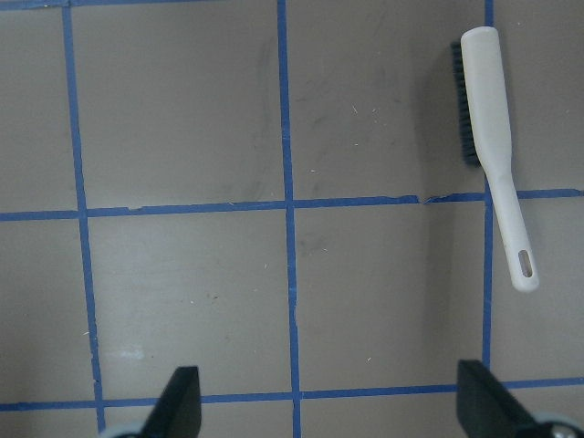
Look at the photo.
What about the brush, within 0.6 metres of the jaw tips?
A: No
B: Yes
B
